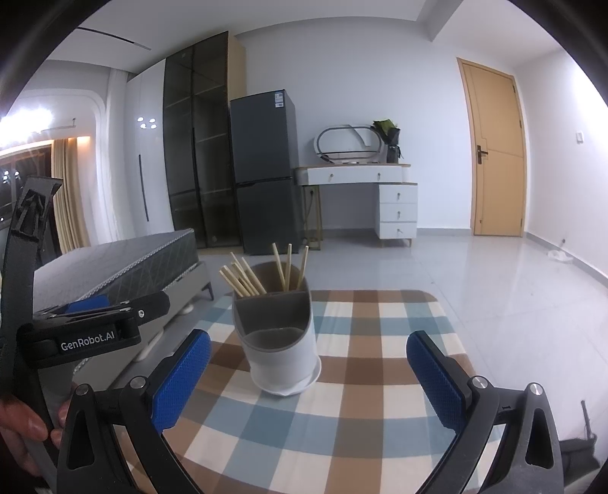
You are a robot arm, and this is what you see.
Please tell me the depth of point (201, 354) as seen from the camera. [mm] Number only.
98

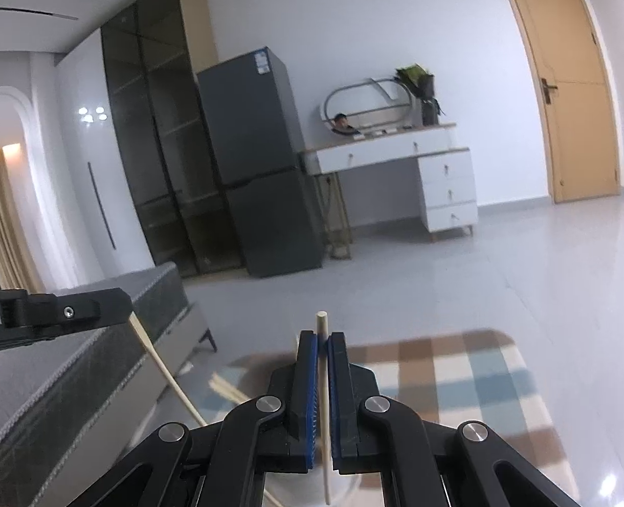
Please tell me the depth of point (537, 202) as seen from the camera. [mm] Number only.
2063

